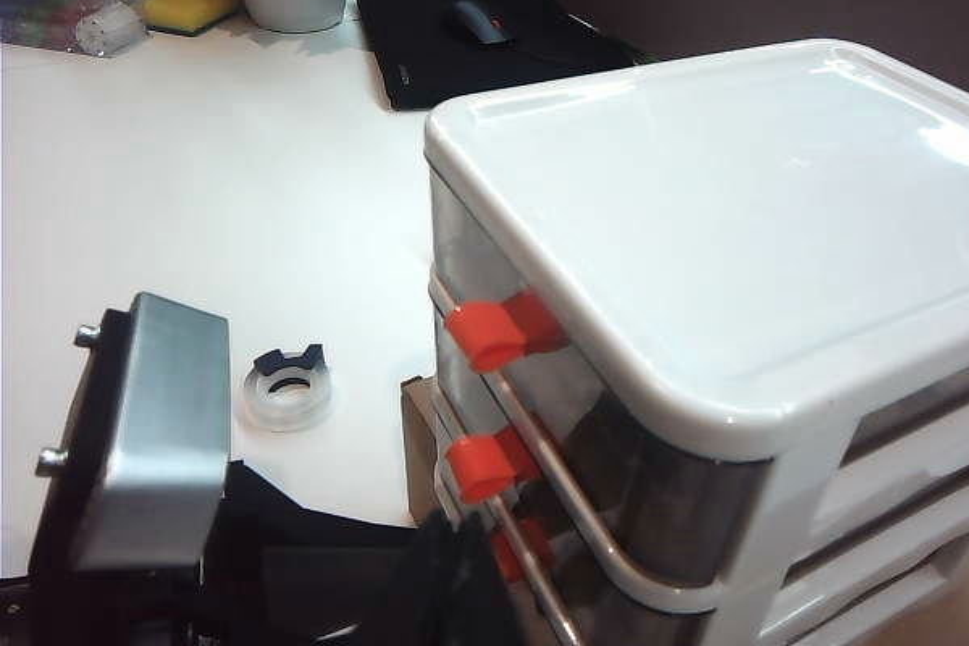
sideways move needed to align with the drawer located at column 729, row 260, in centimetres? I'd say 5.0 centimetres to the right.
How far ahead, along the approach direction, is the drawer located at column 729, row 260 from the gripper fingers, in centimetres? Something like 6.8 centimetres.
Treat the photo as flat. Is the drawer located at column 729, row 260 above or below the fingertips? In the photo, the drawer located at column 729, row 260 is above the fingertips.
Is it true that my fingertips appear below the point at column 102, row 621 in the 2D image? No.
